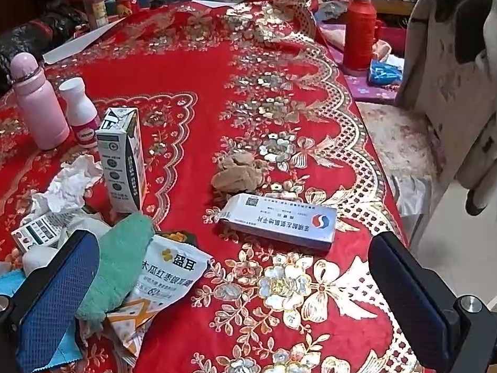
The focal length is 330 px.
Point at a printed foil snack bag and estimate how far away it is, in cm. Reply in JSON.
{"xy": [163, 272], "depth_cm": 29.0}
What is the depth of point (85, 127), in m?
0.468
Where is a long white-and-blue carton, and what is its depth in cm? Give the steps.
Pixel: (279, 222)
Opposite edges: (220, 212), (335, 230)
Size in the image = √((335 − 220)² + (230 − 212)²) = 116 px
Actual size ≈ 12.5 cm
Depth = focal length × actual size ÷ size in the image = 330 × 12.5 ÷ 116 = 35.6 cm
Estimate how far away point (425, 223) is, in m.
0.831
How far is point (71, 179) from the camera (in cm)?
39.6
